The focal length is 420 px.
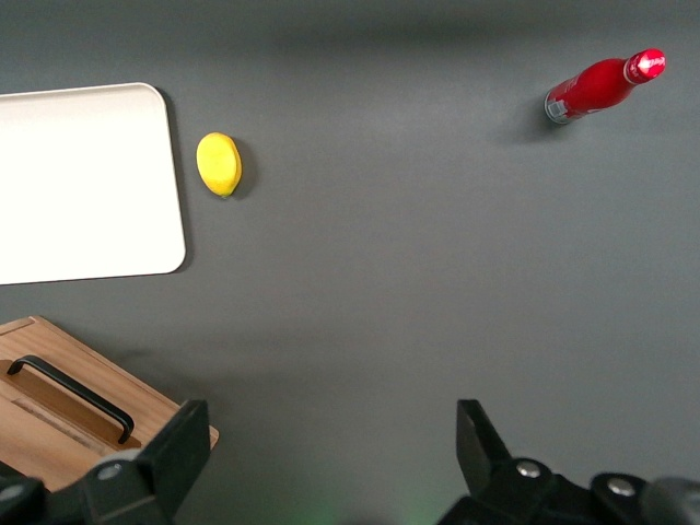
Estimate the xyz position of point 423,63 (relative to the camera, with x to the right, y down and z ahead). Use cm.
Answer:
(9.5, -27.5, 58.0)

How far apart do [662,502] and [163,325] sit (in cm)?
66.9

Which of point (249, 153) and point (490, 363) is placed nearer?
point (249, 153)

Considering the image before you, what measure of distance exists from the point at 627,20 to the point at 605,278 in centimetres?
35.7

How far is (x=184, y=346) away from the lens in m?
0.653

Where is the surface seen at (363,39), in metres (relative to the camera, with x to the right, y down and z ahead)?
(0.012, -0.307, 0.576)

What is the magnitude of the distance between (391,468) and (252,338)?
308 millimetres

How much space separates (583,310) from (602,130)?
10.28 inches

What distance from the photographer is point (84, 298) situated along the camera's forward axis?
64.3 cm

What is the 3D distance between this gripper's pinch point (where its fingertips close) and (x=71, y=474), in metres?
0.467

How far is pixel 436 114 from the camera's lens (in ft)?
1.935

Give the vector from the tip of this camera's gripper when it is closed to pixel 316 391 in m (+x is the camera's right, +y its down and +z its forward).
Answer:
(-0.051, 0.147, 0.505)

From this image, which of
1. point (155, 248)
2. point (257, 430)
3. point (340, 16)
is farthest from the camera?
point (257, 430)

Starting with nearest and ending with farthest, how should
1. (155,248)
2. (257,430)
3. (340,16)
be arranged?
1. (340,16)
2. (155,248)
3. (257,430)

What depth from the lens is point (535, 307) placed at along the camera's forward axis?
0.631 m

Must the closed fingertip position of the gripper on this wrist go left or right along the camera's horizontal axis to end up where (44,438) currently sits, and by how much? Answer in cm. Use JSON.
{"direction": "left", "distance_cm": 34.7}

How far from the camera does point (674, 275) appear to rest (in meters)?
0.619

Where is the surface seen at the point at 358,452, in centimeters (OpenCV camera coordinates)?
(0.5, 30.5, 67.5)

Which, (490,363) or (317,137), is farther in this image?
(490,363)

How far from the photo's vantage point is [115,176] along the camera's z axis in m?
0.609

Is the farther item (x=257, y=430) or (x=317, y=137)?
(x=257, y=430)

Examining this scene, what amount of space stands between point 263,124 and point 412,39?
0.238 m

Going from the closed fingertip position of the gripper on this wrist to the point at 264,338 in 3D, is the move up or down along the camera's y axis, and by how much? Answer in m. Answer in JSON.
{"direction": "down", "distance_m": 0.063}

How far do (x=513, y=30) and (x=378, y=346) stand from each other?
48.6 cm

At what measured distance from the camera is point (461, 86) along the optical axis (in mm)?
583

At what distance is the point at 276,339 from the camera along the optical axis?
2.124ft

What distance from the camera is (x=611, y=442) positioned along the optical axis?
0.663 metres
